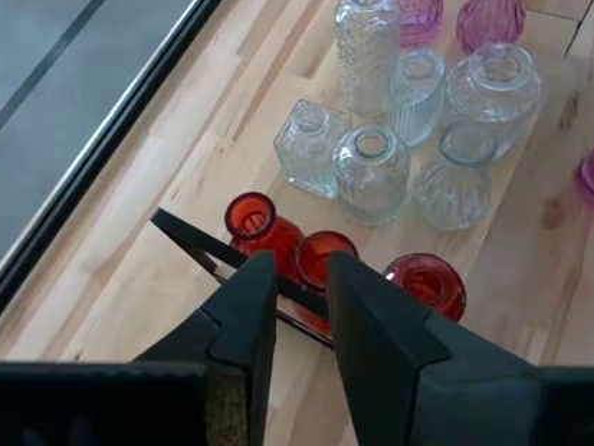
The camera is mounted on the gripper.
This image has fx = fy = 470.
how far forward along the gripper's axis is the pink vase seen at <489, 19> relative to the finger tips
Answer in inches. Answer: 14.1 in
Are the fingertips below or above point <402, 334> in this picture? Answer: Above
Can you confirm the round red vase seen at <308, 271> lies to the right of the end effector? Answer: Yep
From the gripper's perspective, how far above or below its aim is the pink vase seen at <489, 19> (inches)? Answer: 2.3 in up
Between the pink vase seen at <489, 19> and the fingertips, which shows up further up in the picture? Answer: The pink vase seen at <489, 19>
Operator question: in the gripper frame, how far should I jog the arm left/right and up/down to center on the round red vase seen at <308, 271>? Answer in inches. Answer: 0.7 in to the right and 4.0 in down
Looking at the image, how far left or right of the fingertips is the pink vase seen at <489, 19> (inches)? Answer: 7.7 in to the right
